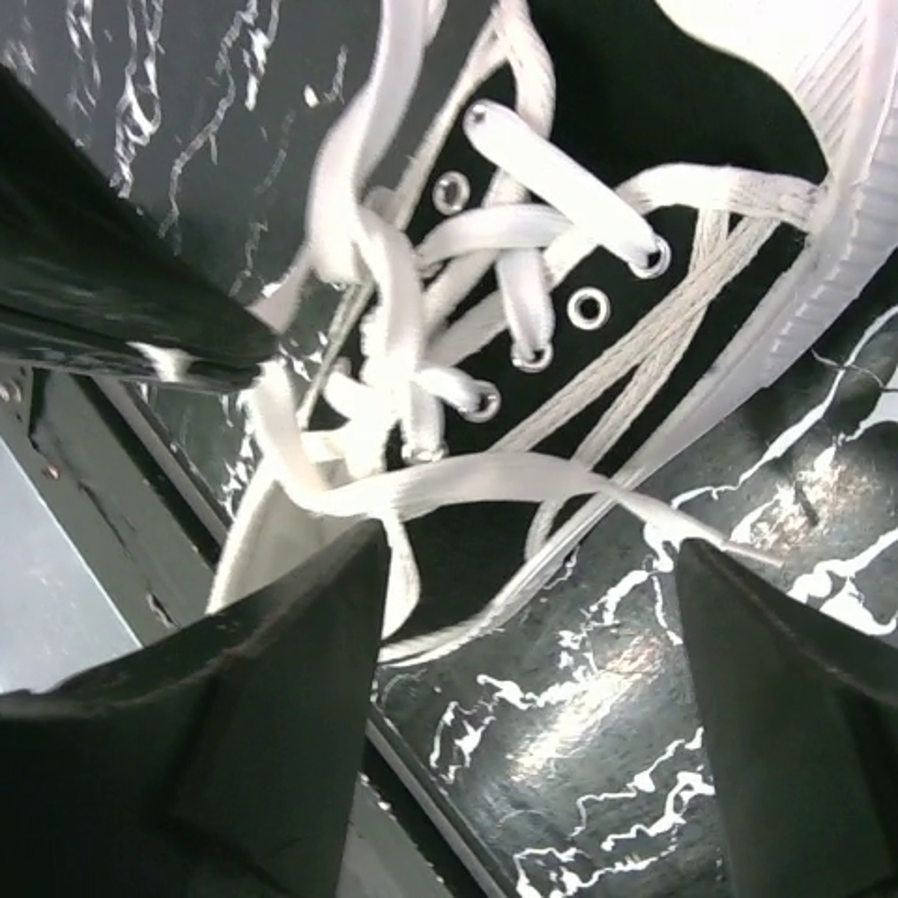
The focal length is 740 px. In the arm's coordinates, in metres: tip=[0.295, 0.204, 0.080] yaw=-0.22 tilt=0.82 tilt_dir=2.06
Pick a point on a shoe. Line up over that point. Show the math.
Shoe: pixel (689, 176)
Going straight down, the gripper lands at: (602, 507)
Error right in the image ≈ 0.022 m
Error up in the image ≈ 0.072 m
Image right, in the arm's axes = (cos(yaw), sin(yaw)) = (cos(-0.22), sin(-0.22)) = (0.976, -0.218)
Image up, in the arm's axes = (-sin(yaw), cos(yaw)) = (0.218, 0.976)
Move = error right × image right + error up × image up = 0.022 × (0.976, -0.218) + 0.072 × (0.218, 0.976) = (0.037, 0.065) m
New position = tip + move = (0.295, 0.204) + (0.037, 0.065) = (0.332, 0.269) m
Length of the move = √(0.037² + 0.065²) = 0.075 m
Already lined up (within 0.02 m)? 0.075 ≥ 0.02, so no
